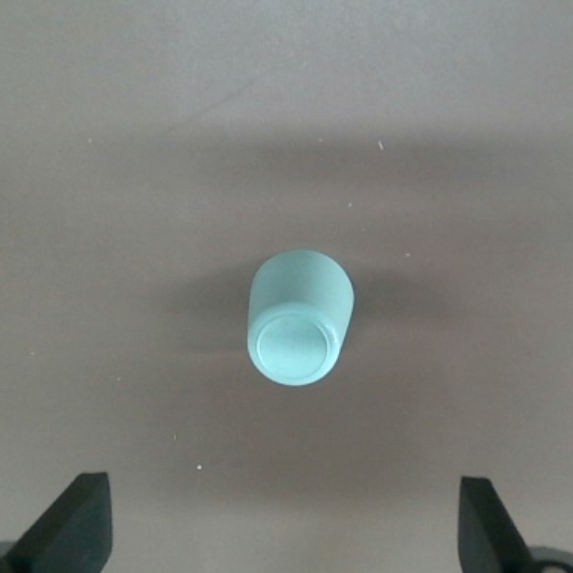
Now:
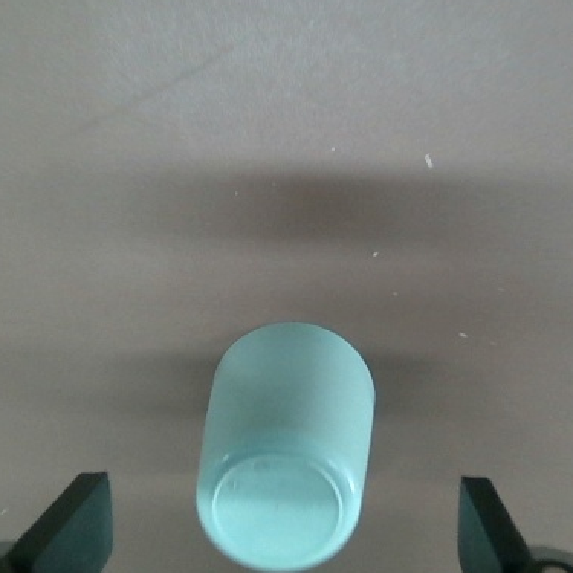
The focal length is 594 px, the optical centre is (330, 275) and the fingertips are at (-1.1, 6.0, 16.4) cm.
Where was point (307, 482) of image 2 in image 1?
[310, 332]
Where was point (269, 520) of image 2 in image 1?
[288, 354]
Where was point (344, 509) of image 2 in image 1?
[330, 348]
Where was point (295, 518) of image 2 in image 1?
[303, 354]
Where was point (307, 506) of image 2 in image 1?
[310, 346]
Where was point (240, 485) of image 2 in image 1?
[272, 333]
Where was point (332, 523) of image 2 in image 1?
[323, 356]
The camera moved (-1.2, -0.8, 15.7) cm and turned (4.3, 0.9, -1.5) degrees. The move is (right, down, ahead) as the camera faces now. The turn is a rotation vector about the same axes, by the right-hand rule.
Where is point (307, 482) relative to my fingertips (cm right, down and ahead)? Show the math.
Match in image 1: (310, 332)
Lens distortion: small
Without the rotation = (310, 332) rotated by (-4.3, -0.9, 1.5) degrees = (298, 377)
Shift in y = 377 - 482 = -105 px
Pixels from centre = 377 - 275 = 102 px
Depth = (focal length * move down - pixels from centre * move ahead) / shift = (594 * (-0.8) - 102 * 15.7) / (-105) = (-475.2 - 1601.4) / (-105) = -2076.6 / (-105) = 19.8 cm
Right of the camera = (x - centre x) * depth / focal length = (307 - 330) * 19.8 / 594 = -0.8 cm
Down from the camera = (y - centre y) * depth / focal length = (482 - 275) * 19.8 / 594 = 6.9 cm
Offset = (right, down, depth) - fingertips = (-0.8, 6.9, 19.8) - (-1.1, 6.0, 16.4) = (0.3, 0.9, 3.4) cm
Between the fingers? no
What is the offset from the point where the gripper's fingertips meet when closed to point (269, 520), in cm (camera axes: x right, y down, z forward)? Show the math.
Match in image 1: (288, 354)
Lens distortion: small
Without the rotation = (288, 354) rotated by (-4.3, -0.9, 1.5) degrees = (275, 399)
Shift in y = 399 - 520 = -121 px
Pixels from centre = 399 - 275 = 124 px
Depth = (focal length * move down - pixels from centre * move ahead) / shift = (594 * (-0.8) - 124 * 15.7) / (-121) = (-475.2 - 1946.8) / (-121) = -2422 / (-121) = 20.0 cm
Right of the camera = (x - centre x) * depth / focal length = (269 - 330) * 20.0 / 594 = -2.1 cm
Down from the camera = (y - centre y) * depth / focal length = (520 - 275) * 20.0 / 594 = 8.2 cm
Offset = (right, down, depth) - fingertips = (-2.1, 8.2, 20.0) - (-1.1, 6.0, 16.4) = (-1.0, 2.2, 3.6) cm
Between the fingers? no
